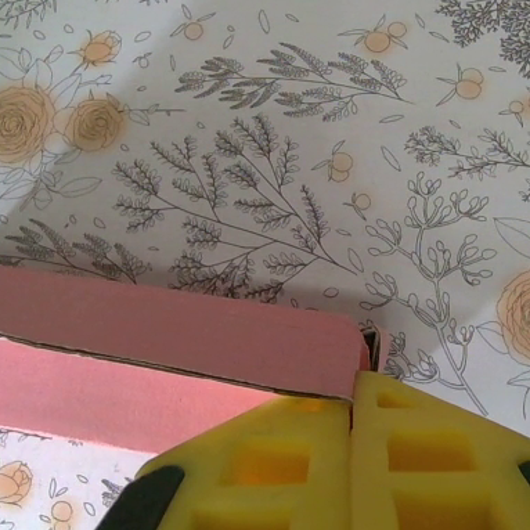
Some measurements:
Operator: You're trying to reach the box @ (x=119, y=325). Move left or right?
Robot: left
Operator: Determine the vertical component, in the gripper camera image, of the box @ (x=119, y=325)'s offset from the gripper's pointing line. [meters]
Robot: up 0.014
